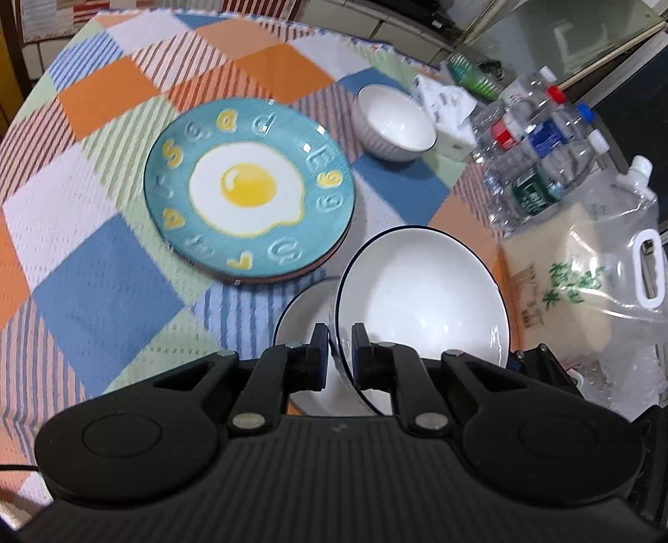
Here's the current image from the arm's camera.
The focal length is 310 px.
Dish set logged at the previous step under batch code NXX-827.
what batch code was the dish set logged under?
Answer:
The dish set was logged under batch code NXX-827.
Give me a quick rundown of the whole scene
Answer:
A table covered in a patchwork-patterned cloth holds dishes, including a decorated plate and white bowls. Clear plastic bottles and a plastic bag with a carry handle sit along the right side. A black gripper reaches in from the bottom, with its fingers at the rim of a white bowl.
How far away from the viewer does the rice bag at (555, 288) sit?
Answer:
29.8 cm
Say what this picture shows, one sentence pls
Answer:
A black gripper is at a white dark-rimmed bowl over a table with a colourful patchwork cloth, with a plate, another bowl and some plastic bottles around it.
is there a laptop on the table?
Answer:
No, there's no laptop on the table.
